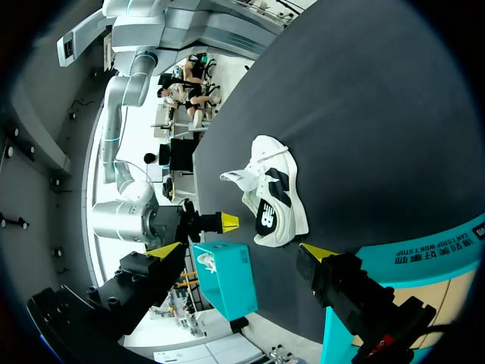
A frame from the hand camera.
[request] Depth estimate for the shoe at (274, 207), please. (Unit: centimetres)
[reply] The depth is 33.0 centimetres.
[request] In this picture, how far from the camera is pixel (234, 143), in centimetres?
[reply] I'd say 63.5 centimetres.
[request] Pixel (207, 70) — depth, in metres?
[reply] Approximately 3.142 metres.
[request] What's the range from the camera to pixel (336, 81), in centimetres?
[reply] Roughly 24.4 centimetres.
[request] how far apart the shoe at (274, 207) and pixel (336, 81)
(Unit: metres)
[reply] ~0.314 metres
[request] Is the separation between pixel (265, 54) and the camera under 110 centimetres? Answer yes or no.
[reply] yes
